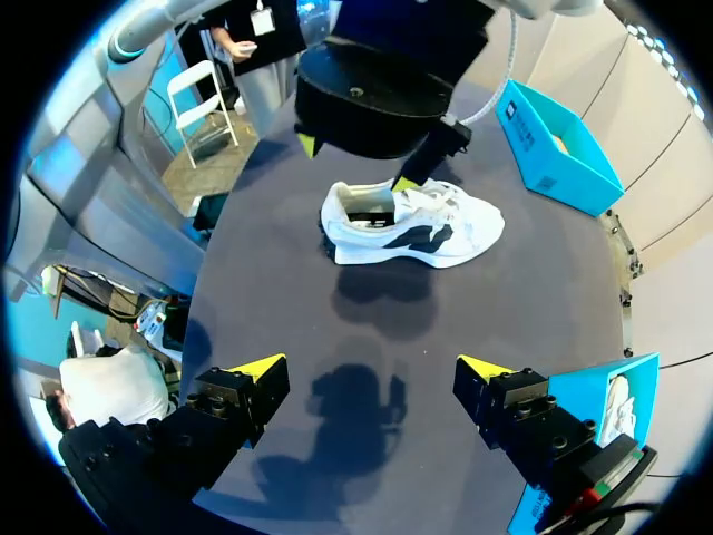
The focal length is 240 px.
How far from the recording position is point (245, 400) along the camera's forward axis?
6.9cm

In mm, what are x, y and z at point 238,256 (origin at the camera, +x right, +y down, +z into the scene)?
(-229, -30, 355)

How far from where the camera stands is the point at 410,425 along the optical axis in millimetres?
282

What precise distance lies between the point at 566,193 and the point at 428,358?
51.1 cm

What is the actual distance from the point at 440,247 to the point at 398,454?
1.020 ft

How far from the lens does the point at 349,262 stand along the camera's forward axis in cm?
35.5

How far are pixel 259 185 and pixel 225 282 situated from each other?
204mm

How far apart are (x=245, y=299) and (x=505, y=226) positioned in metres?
0.481

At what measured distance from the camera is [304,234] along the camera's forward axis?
373mm

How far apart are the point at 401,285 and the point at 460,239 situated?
113 millimetres

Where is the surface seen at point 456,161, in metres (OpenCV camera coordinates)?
(0.183, -0.247, 0.447)

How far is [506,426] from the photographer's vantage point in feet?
0.181

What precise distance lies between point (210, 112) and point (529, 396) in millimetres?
2034

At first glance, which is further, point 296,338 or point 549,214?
point 549,214

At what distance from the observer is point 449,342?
0.324 m

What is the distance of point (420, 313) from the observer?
1.106 feet

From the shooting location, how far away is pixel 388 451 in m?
0.266

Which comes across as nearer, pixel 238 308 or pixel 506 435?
pixel 506 435

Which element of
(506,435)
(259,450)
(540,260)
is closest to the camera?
(506,435)

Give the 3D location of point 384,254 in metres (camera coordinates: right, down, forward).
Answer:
(0.019, -0.029, 0.351)

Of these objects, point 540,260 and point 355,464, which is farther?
point 540,260

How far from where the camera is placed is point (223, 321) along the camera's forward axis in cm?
31.8

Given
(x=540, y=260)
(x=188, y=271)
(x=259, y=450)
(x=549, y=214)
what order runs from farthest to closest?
(x=188, y=271) → (x=549, y=214) → (x=540, y=260) → (x=259, y=450)
